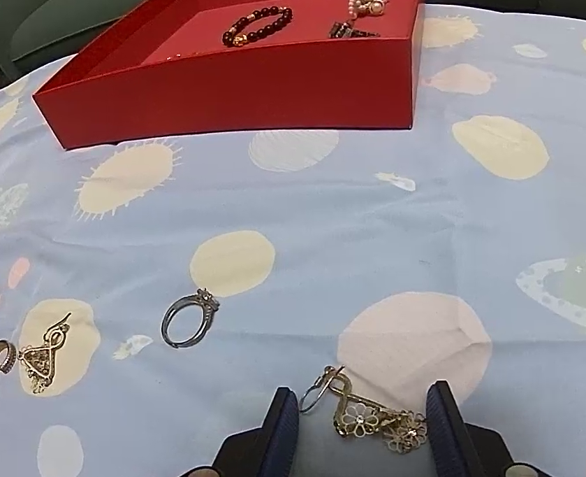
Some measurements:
depth diff pixel <68, 140> - pixel <116, 231> = 6.8 cm
camera range to pixel <54, 238> = 21.3 cm
distance pixel <561, 168> to pixel <24, 308> = 26.4 cm
